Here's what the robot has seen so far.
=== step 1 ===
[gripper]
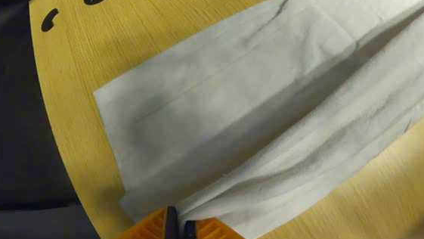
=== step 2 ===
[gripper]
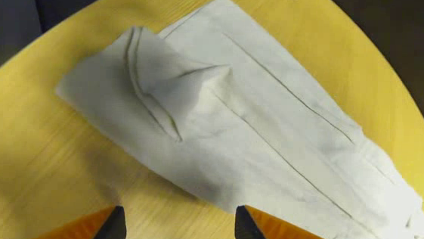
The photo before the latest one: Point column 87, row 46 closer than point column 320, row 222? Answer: No.
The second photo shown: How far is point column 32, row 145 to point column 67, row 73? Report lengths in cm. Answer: 6.7 cm.
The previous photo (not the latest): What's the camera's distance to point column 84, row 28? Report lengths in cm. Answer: 28.8 cm.
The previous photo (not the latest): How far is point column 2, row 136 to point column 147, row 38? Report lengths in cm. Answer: 41.9 cm.
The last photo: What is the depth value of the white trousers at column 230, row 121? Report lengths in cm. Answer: 20.1 cm.
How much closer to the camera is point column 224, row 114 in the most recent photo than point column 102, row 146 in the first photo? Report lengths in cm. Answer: 4.5 cm.
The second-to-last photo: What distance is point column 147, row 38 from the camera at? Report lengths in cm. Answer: 26.4 cm.
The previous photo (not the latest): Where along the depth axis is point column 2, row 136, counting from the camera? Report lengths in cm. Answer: 37.6 cm.
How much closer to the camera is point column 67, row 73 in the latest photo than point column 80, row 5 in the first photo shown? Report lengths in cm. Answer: 14.9 cm.
